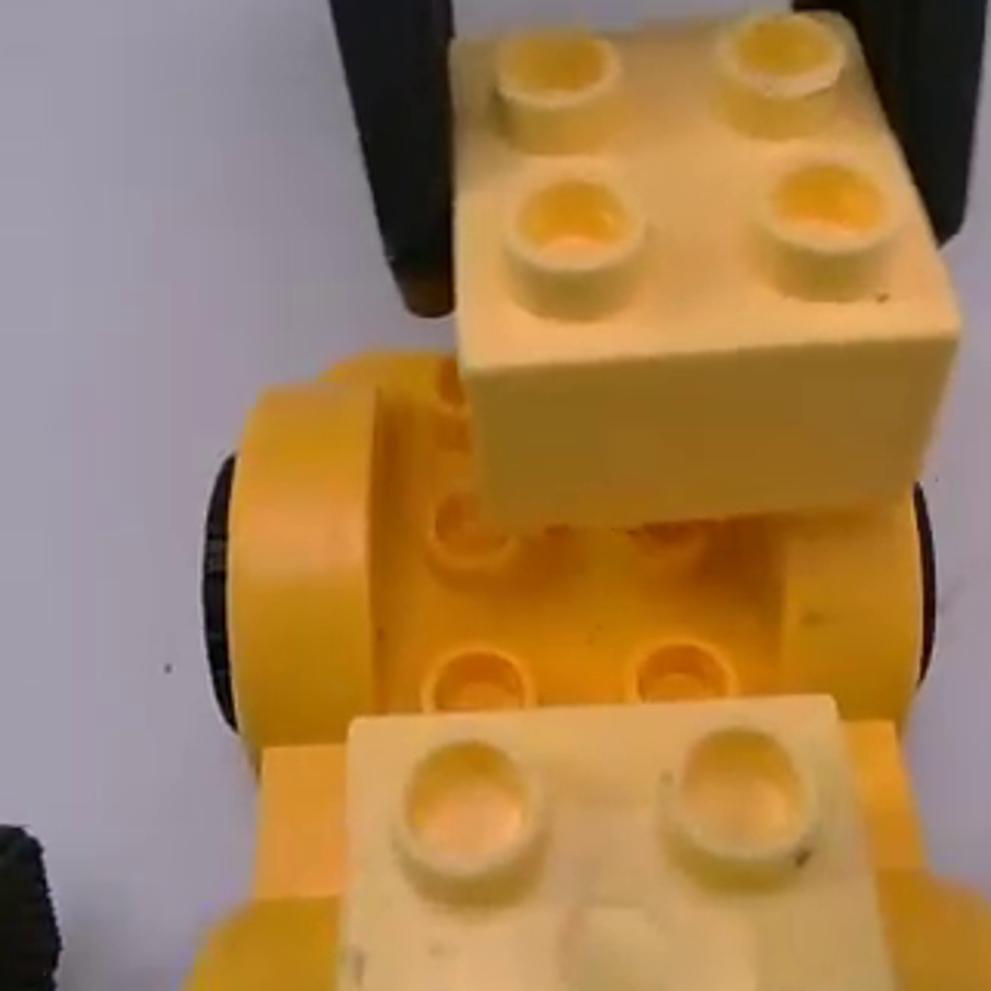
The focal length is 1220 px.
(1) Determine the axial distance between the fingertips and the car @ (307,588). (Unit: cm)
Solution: Around 1.2 cm forward.
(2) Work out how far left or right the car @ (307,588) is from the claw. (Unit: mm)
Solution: About 20 mm to the left, I think.
